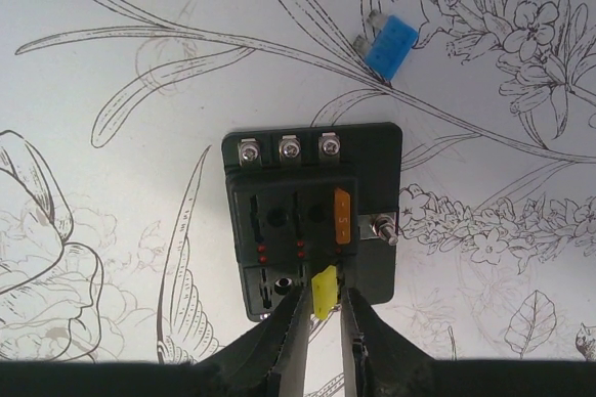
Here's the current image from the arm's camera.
Relative to the hand, does the blue fuse at <385, 55> fall on the left or right?
It's right for the blue fuse at <385, 55>.
Could you estimate how far the blue fuse at <385, 55> is from the camera in m?
0.147 meters.
For the thin yellow fuse at <324, 283>, what's the left/right correction for the gripper in m?
Approximately 0.003 meters right.
Let me know the depth of the thin yellow fuse at <324, 283>. (Unit: m)
Somewhere near 0.158 meters.
